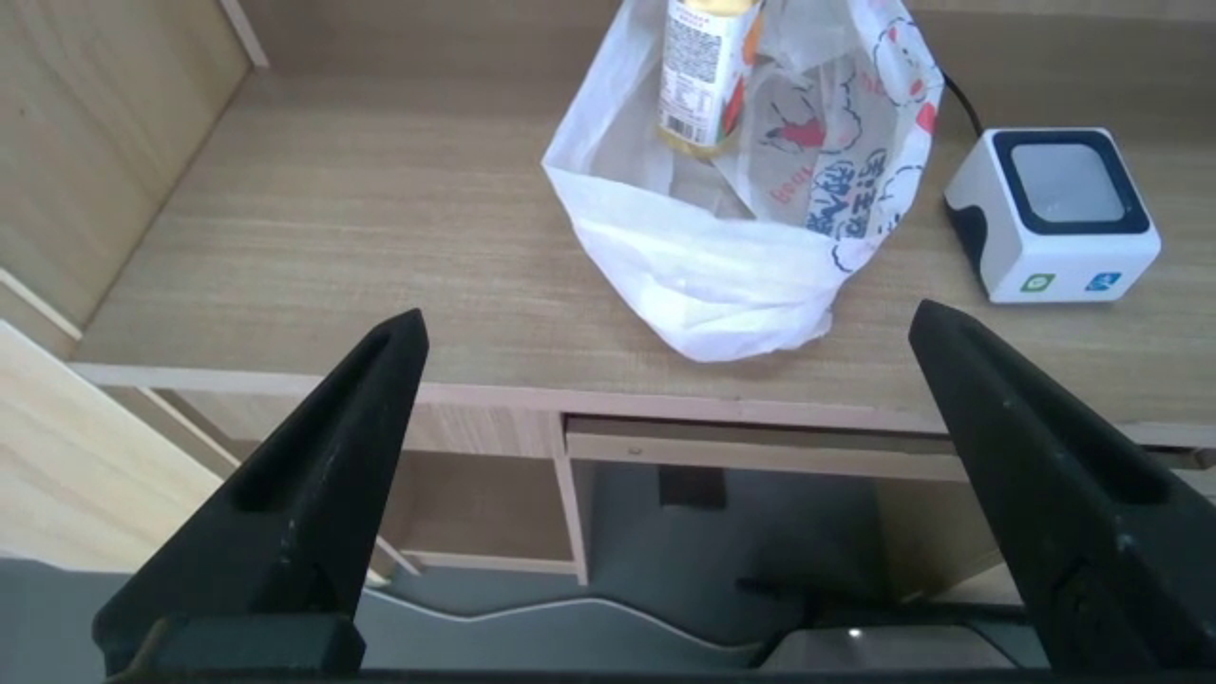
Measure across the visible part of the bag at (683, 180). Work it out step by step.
Real span ≈ 22.9 cm
Opposite edges: (551, 180), (918, 180)
Apparent span = 918 - 551 = 367 px
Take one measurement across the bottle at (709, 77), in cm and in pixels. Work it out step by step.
Real span ≈ 6.1 cm
Opposite edges: (663, 73), (744, 81)
Apparent span = √((744 - 663)² + (81 - 73)²) = 81 px
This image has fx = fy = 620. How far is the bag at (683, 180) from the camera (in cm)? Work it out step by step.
Distance = focal length · real span / apparent span = 620 · 22.9 / 367 = 38.7 cm
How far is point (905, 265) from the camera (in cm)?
46.1
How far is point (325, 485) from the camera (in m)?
0.084
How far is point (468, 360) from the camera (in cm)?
40.3
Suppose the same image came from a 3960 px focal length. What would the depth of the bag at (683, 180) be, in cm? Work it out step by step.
Distance = focal length · real span / apparent span = 3960 · 22.9 / 367 = 247.1 cm
